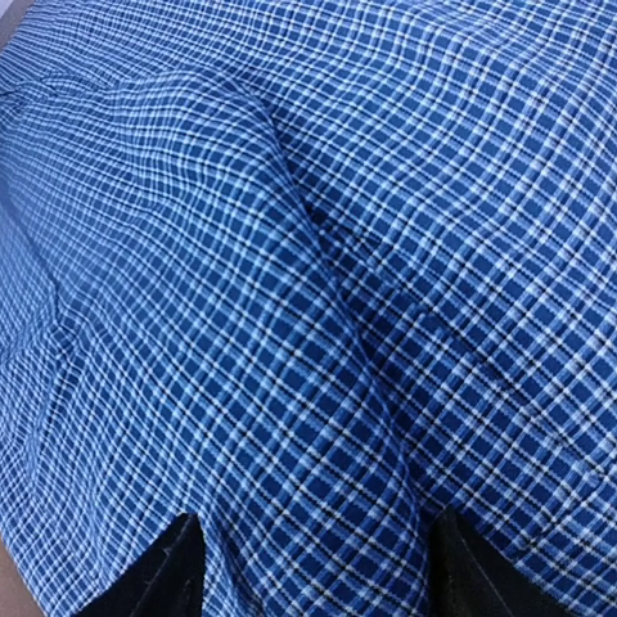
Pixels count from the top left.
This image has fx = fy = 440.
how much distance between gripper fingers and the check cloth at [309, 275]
approx 6.6 cm
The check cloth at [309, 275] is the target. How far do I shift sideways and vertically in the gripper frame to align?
left 0.2 cm; up 4.8 cm
